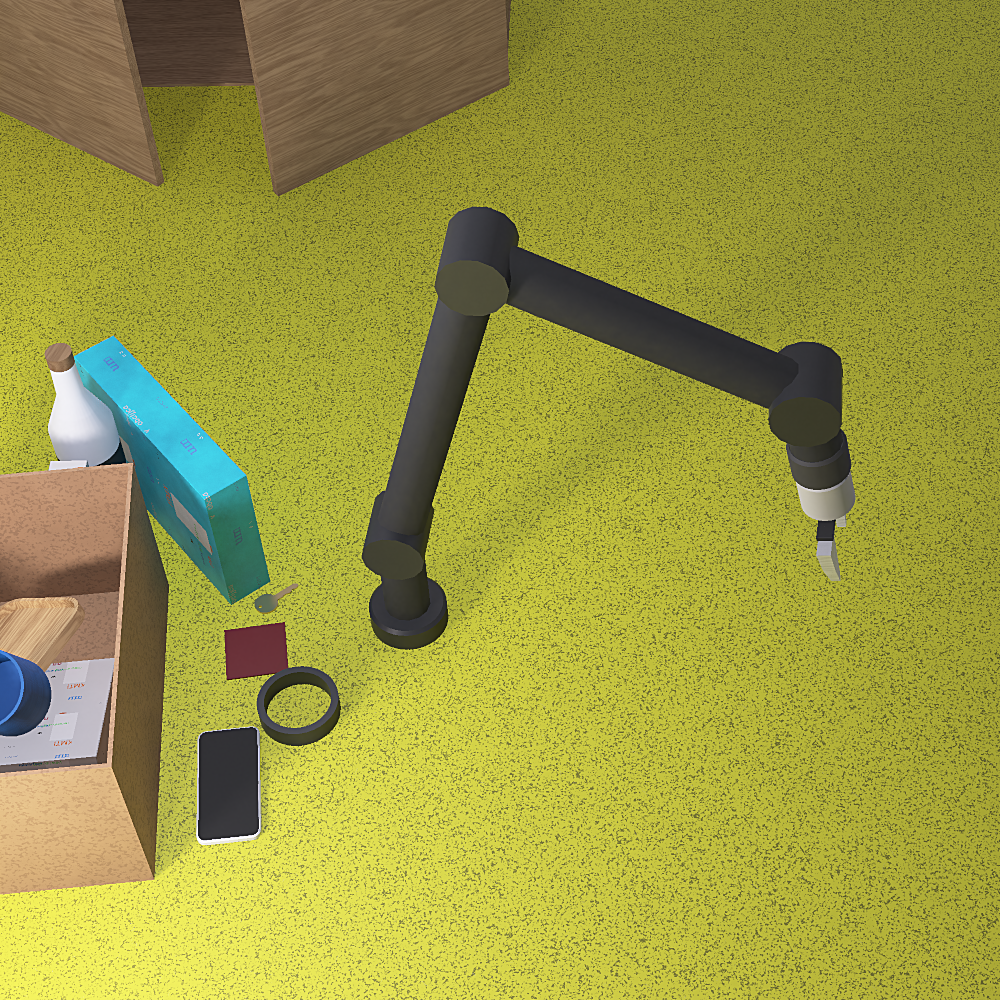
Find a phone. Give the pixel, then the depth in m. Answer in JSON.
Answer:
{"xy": [229, 786], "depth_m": 1.974}

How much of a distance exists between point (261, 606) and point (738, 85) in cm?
118.4

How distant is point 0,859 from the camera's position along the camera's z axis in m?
1.855

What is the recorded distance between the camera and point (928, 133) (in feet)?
8.779

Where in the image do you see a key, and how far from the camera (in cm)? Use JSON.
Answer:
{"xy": [272, 600], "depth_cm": 214.8}

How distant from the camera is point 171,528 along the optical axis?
2.199 m

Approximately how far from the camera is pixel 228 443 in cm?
232.4

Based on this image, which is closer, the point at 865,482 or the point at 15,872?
the point at 15,872

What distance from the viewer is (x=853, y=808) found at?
1.930 meters

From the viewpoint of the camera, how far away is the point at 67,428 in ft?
6.777

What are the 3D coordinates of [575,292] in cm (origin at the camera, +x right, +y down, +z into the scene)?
(7.0, -19.3, 167.4)

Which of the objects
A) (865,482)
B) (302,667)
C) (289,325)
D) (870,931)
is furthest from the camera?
(289,325)

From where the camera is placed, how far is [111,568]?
2134 mm

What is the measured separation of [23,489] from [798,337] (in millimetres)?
1029

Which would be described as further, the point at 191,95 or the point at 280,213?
the point at 191,95

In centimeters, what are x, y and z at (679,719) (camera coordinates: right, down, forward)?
(20.0, 24.5, 201.5)

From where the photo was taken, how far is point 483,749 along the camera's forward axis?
6.562 feet

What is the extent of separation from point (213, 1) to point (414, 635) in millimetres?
1386

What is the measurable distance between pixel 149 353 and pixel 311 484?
0.342m
